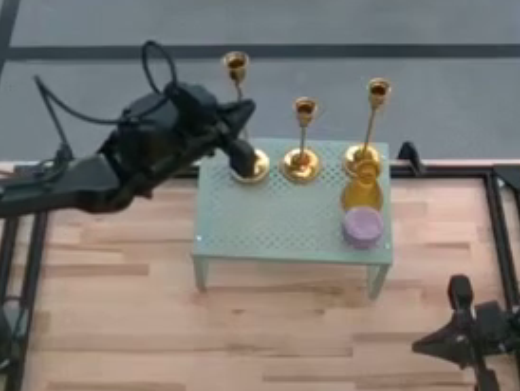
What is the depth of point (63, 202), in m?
0.774
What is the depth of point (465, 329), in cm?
88.4
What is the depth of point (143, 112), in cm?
75.9
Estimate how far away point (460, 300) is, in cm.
91.0
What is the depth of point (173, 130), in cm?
84.1
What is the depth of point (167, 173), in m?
0.836
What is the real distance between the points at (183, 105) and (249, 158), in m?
0.114
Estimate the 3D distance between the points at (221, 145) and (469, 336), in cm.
45.5
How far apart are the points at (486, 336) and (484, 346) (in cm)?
4.3
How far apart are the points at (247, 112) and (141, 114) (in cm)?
19.5
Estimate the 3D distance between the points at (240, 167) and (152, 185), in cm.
12.3
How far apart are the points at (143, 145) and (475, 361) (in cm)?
54.8
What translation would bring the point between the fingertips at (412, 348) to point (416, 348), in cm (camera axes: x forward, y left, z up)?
-0.7, -0.4, 0.1
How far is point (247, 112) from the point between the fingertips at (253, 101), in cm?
2.4
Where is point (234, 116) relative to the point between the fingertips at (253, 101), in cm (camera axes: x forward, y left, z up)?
-3.4, 2.7, -3.1
